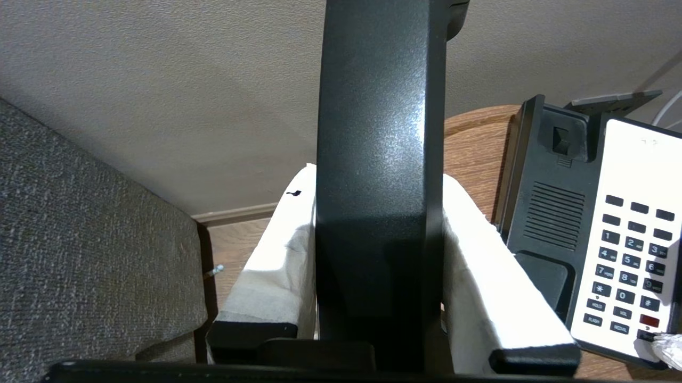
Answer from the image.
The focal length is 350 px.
### Depth estimate for the point at (415, 28), please. Give it in cm. Tell me briefly.
The camera is 8.8 centimetres from the point at (415, 28).

### Need depth of the point at (3, 318) from the camera. Give it in cm. Tell me briefly.
Roughly 29.2 centimetres.

### Give me the depth of the point at (19, 348). Give it in cm. Tell me briefly.
30.1 centimetres.

### Depth-wise, the point at (127, 351) or the point at (399, 65): which comes first? Tell me briefly.
The point at (399, 65), I think.

### which is nearer, the point at (210, 27) or the point at (80, 261)
Tell me briefly.
The point at (210, 27) is closer to the camera.

### The point at (210, 27) to the point at (19, 348), how far (cm)? Tell me briefly.
Roughly 33.2 centimetres.

